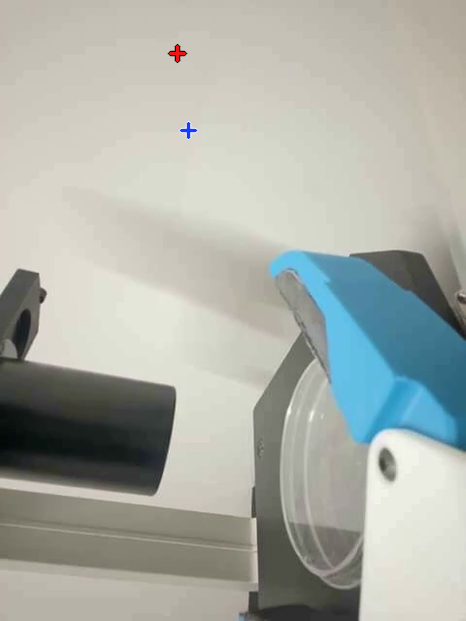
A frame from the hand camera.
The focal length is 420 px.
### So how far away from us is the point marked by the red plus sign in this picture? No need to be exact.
277 mm

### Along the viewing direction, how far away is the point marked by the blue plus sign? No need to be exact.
299 mm

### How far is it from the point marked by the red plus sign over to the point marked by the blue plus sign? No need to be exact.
46 mm

